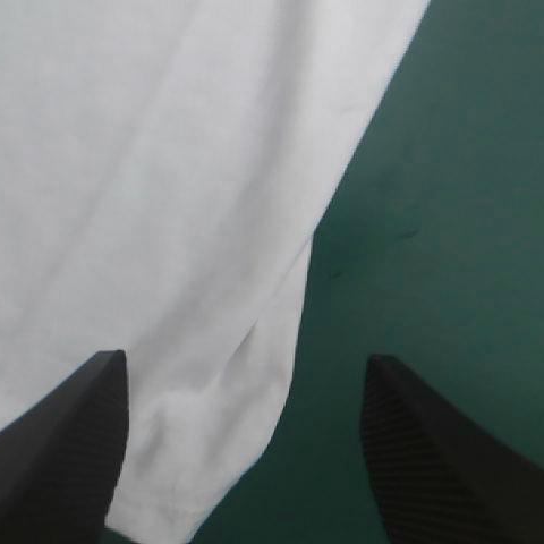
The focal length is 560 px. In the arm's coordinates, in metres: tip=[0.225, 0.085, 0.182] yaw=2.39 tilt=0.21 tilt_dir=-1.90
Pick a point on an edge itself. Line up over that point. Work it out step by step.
Edge itself: at (243, 362)
Spot straight below the gripper: (264, 285)
Gap right in the image ≈ -0.008 m
Gap up in the image ≈ -0.034 m
Image right, in the arm's axes = (cos(yaw), sin(yaw)) = (cos(2.39), sin(2.39)) = (-0.731, 0.683)
Image up, in the arm's axes = (-sin(yaw), cos(yaw)) = (-0.683, -0.731)
Move = gap right × image right + gap up × image up = -0.008 × (-0.731, 0.683) + (-0.034) × (-0.683, -0.731) = (0.029, 0.019) m
Goal = tip + move = (0.225, 0.085) + (0.029, 0.019) = (0.254, 0.104) m
Distance to move = √(0.029² + 0.019²) = 0.035 m
Lined up before the move (within 0.02 m)? 0.035 ≥ 0.02, so no
